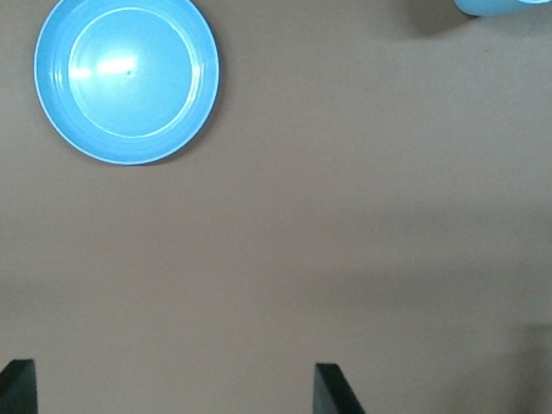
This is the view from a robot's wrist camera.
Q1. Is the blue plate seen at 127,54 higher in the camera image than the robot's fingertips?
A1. Yes.

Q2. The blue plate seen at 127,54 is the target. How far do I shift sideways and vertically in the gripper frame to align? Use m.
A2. It's 0.077 metres to the left and 0.179 metres up in the gripper's frame.

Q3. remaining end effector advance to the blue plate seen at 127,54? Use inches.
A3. Roughly 14.8 inches ahead of the tips.

